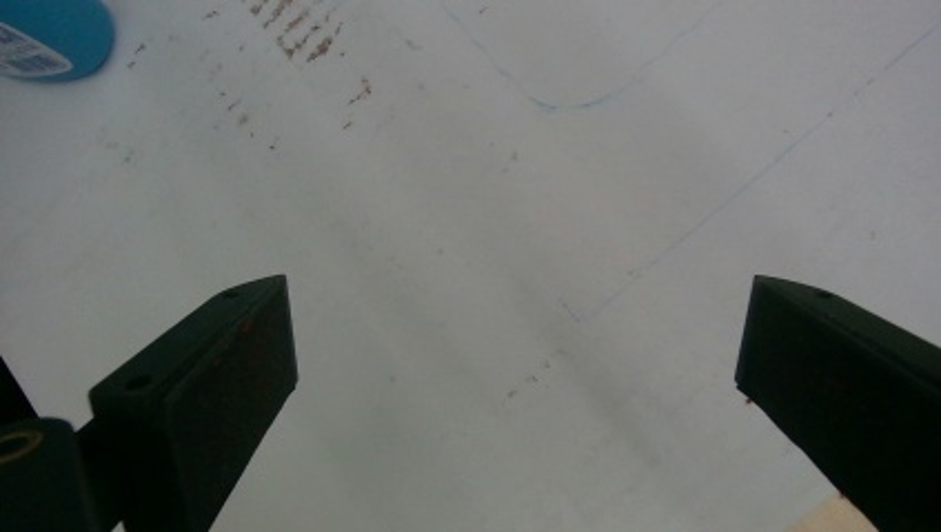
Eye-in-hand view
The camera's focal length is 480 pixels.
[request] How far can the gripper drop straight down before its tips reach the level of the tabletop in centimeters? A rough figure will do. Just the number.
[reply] 11
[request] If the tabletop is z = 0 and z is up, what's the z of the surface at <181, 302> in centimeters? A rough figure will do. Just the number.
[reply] 0
